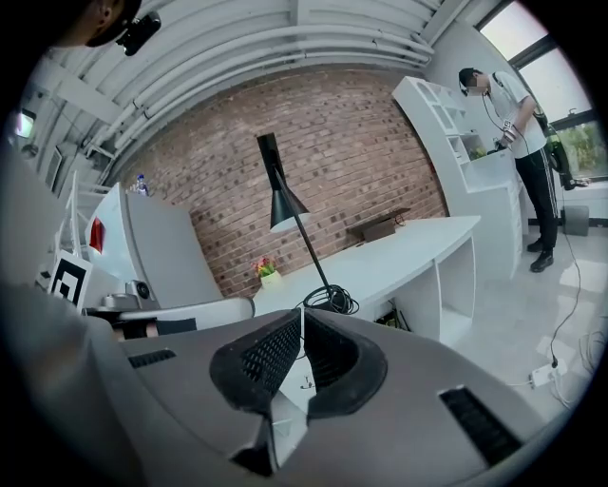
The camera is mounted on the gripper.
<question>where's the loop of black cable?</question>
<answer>on the white desk</answer>
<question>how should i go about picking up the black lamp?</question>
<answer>grip it gently by its thin pole and keep it upright so it doesn't tip over.</answer>
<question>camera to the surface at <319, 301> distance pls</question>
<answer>17.9 inches</answer>
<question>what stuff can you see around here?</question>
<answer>there's a black lamp, a long white desk, some colorful flowers, a white shelf unit, a brick wall, cables and someone standing by the window.</answer>
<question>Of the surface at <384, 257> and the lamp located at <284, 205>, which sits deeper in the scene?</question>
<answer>the surface at <384, 257></answer>
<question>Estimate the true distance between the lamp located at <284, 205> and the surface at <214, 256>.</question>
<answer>33.7 inches</answer>
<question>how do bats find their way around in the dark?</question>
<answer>most of them make high-pitched calls and listen for the echoes.</answer>
